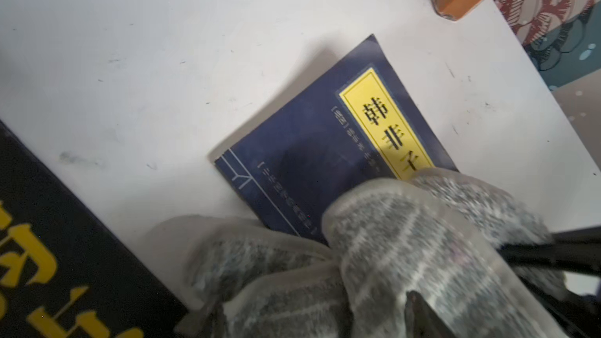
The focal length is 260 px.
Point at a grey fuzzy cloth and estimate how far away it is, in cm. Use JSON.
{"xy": [314, 302], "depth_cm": 11.4}
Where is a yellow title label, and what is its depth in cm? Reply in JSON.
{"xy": [369, 102], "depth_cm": 18.1}
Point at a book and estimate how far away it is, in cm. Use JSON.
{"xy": [348, 133], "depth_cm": 17.5}
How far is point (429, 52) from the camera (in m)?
0.29
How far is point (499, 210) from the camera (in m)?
0.14
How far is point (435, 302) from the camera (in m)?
0.10
